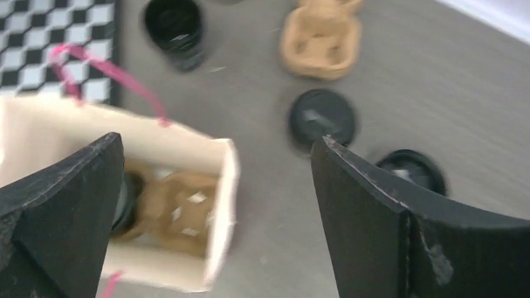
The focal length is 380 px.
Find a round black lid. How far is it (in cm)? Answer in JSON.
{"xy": [322, 113], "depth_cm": 48.3}
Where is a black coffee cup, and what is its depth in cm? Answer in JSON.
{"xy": [173, 23], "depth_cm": 58.7}
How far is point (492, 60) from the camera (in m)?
0.608
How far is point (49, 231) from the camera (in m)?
0.087
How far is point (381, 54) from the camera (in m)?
0.621
